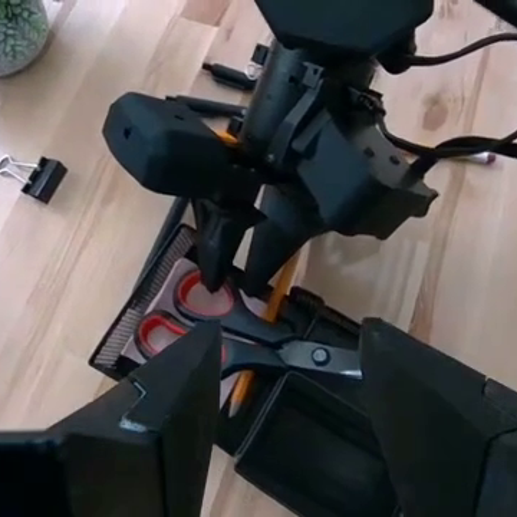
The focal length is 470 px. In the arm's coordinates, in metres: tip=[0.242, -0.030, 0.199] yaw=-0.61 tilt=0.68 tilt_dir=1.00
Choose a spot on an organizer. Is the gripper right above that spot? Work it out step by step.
Organizer: pixel (141, 308)
Spot straight below the gripper: (285, 391)
Gap right in the image ≈ -0.088 m
Gap up in the image ≈ 0.049 m
Image right, in the arm's axes = (cos(yaw), sin(yaw)) = (cos(-0.61), sin(-0.61)) = (0.820, -0.573)
Image up, in the arm's axes = (-sin(yaw), cos(yaw)) = (0.573, 0.820)
Move = gap right × image right + gap up × image up = -0.088 × (0.820, -0.573) + 0.049 × (0.573, 0.820) = (-0.044, 0.091) m
Target = tip + move = (0.242, -0.030) + (-0.044, 0.091) = (0.198, 0.061) m
Length of the move = √((-0.044)² + 0.091²) = 0.101 m
Lined up (within 0.02 m)? 0.101 ≥ 0.02, so no
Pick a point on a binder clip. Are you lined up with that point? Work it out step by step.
Binder clip: pixel (35, 177)
Spot straight below the gripper: (285, 391)
Gap right in the image ≈ -0.186 m
Gap up in the image ≈ 0.160 m
Image right, in the arm's axes = (cos(yaw), sin(yaw)) = (cos(-0.61), sin(-0.61)) = (0.820, -0.573)
Image up, in the arm's axes = (-sin(yaw), cos(yaw)) = (0.573, 0.820)
Move = gap right × image right + gap up × image up = -0.186 × (0.820, -0.573) + 0.160 × (0.573, 0.820) = (-0.061, 0.238) m
Target = tip + move = (0.242, -0.030) + (-0.061, 0.238) = (0.181, 0.208) m
Length of the move = √((-0.061)² + 0.238²) = 0.246 m
Lined up (within 0.02 m)? 0.246 ≥ 0.02, so no
